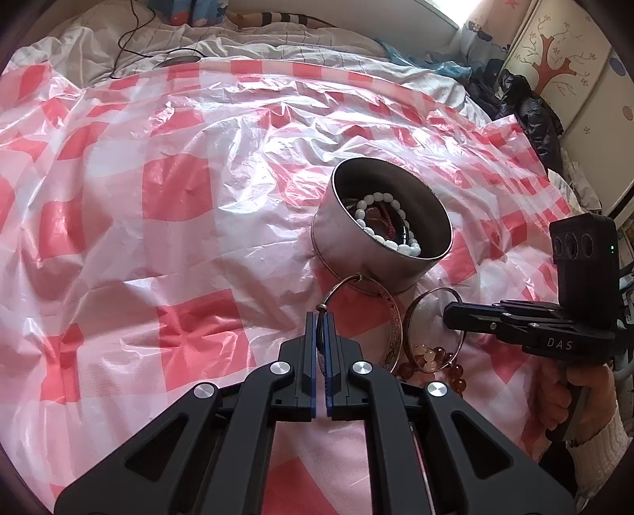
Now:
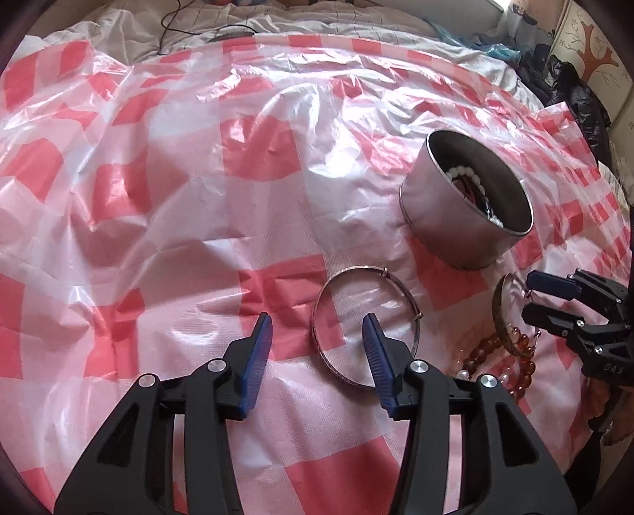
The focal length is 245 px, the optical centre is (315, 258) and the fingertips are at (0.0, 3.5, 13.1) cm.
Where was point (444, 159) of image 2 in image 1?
[363, 186]
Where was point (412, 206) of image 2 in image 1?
[320, 238]
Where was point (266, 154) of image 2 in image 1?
[183, 194]
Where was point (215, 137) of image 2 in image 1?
[137, 179]
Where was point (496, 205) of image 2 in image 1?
[420, 228]
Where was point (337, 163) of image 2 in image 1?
[249, 199]
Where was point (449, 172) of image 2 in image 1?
[364, 199]
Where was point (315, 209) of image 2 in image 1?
[224, 246]
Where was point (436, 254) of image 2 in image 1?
[346, 284]
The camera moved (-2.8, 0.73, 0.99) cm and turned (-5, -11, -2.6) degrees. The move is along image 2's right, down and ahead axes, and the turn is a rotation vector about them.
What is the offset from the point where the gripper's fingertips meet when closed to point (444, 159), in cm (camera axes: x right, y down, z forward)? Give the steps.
Match in image 1: (363, 186)
Lens distortion: too large to triangulate
Depth by eye ≈ 16.1 cm
Right of the camera ≈ 10.1 cm
Down from the camera ≈ -7.7 cm
From the fingertips = (right, down, depth) - fingertips = (10.1, -7.7, 16.1) - (0.0, 3.5, 13.1) = (10.1, -11.2, 3.0) cm
If I closed now, would that point be between the fingertips? no
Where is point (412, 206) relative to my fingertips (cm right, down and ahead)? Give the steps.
Match in image 1: (320, 238)
Lens distortion: too large to triangulate
Depth by eye ≈ 14.9 cm
Right of the camera ≈ 6.4 cm
Down from the camera ≈ -3.4 cm
From the fingertips = (right, down, depth) - fingertips = (6.4, -3.4, 14.9) - (0.0, 3.5, 13.1) = (6.4, -6.9, 1.8) cm
If I closed now, would that point be between the fingertips? no
